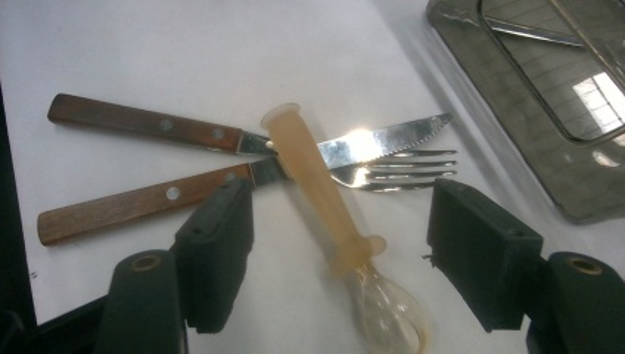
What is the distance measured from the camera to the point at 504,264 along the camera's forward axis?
0.068m

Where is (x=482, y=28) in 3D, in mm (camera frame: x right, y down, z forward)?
(85, -74, 158)

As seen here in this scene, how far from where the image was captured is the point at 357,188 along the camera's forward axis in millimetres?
162

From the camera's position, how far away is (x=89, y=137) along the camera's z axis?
0.166 m

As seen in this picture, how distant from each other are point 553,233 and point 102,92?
24.8 cm

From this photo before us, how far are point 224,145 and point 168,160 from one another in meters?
0.032

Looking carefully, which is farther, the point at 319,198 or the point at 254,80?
the point at 254,80

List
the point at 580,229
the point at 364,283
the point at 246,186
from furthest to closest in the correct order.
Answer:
the point at 580,229 > the point at 364,283 > the point at 246,186

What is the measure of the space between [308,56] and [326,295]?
13.1 cm

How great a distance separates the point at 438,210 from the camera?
0.094 meters

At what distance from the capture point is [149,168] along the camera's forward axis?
16.2 cm

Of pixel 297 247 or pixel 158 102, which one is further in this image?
pixel 158 102

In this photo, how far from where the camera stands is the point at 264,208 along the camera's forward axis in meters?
0.158

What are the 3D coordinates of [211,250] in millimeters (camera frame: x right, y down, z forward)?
(-21, 15, 68)

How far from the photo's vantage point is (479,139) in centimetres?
17.3

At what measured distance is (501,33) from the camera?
7.58 inches

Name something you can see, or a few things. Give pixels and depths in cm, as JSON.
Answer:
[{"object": "translucent silicone spoon", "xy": [317, 183], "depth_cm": 14.4}, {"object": "wood-handled knife", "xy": [146, 126], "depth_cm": 15.8}]
